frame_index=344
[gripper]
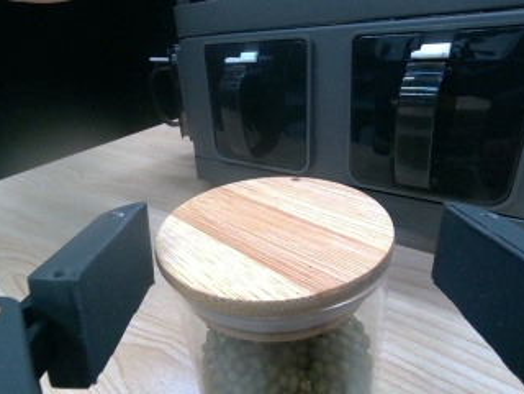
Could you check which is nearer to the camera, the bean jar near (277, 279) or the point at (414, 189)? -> bean jar near (277, 279)
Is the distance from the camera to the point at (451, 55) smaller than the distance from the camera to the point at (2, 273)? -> yes
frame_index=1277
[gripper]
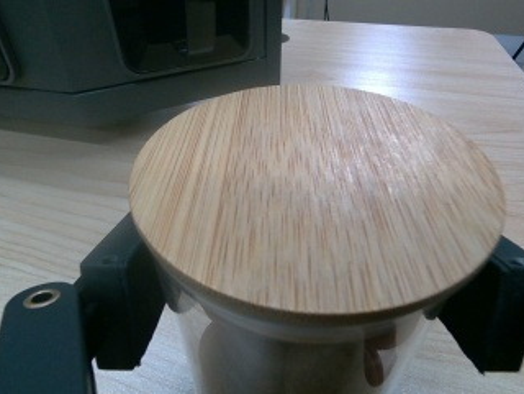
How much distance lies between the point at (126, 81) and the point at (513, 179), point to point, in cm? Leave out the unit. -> 19.9
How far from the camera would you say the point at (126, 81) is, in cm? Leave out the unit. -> 17.8
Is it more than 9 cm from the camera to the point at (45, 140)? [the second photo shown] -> yes
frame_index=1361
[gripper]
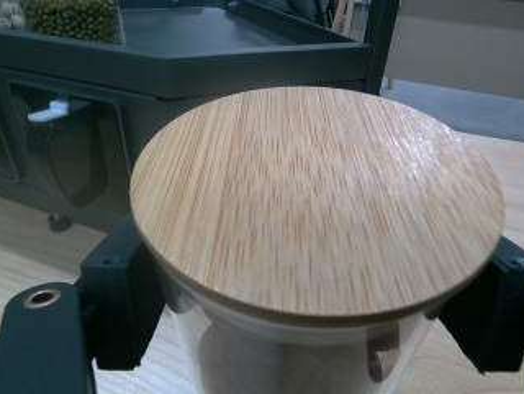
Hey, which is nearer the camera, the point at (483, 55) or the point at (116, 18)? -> point at (116, 18)
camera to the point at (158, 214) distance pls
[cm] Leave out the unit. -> 6.2
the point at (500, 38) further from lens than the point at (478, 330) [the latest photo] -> yes
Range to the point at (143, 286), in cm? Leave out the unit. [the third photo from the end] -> 9.4
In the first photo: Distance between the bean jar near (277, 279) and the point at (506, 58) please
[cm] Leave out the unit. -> 16.9
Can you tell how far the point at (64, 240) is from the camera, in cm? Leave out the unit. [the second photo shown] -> 14.0
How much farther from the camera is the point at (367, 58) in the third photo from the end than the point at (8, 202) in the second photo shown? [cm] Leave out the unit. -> 6.1
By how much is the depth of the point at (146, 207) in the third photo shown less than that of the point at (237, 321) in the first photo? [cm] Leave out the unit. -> 3.1
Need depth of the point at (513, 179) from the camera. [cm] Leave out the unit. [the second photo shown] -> 17.6
